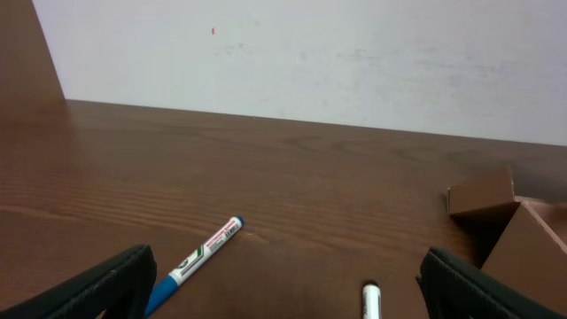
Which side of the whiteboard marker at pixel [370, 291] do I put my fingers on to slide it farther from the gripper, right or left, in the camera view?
Left.
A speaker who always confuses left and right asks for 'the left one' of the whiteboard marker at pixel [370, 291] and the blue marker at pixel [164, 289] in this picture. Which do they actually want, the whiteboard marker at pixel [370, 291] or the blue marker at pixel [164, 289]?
The whiteboard marker.
